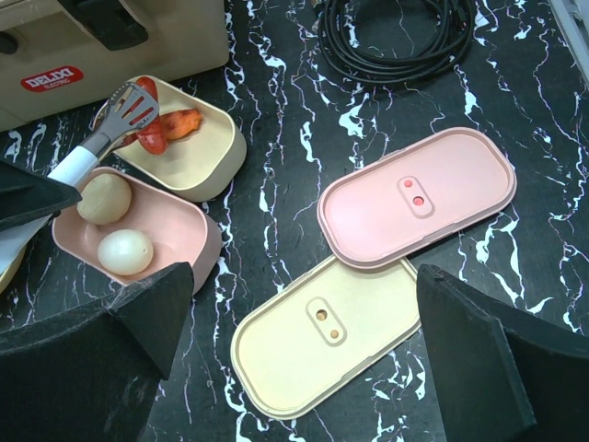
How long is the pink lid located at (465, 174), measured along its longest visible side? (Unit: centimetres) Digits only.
18.7

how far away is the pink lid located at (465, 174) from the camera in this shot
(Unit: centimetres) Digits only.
38.4

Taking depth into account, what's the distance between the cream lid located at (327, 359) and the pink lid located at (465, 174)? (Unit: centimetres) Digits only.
21.7

